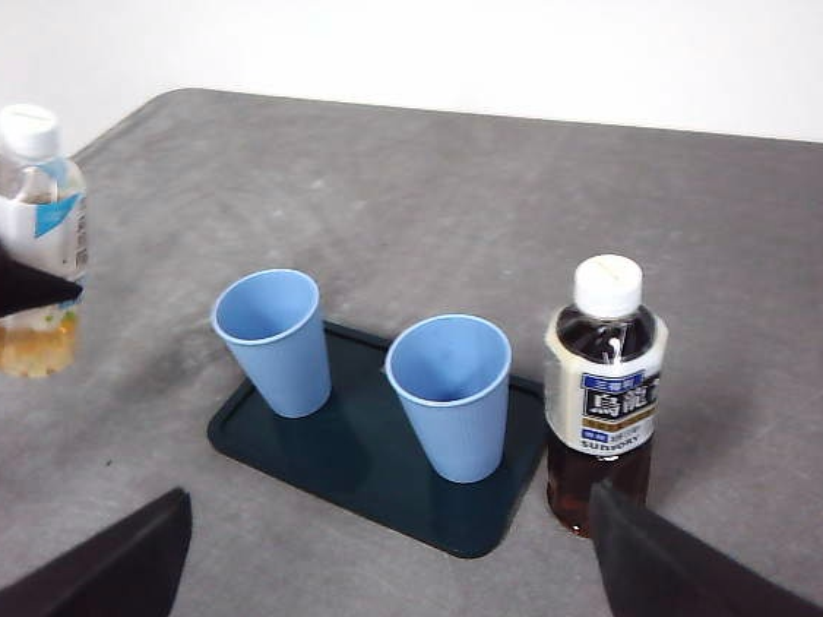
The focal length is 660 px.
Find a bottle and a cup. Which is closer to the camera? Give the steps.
Bottle: at (604, 339), depth: about 33.4 cm
Cup: at (448, 361), depth: about 48.3 cm
Compare the depths: 33.4 < 48.3
Answer: bottle
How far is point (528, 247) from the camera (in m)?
0.66
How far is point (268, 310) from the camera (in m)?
0.54
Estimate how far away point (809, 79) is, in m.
0.67
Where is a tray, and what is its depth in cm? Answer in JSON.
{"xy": [354, 453], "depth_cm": 52.1}
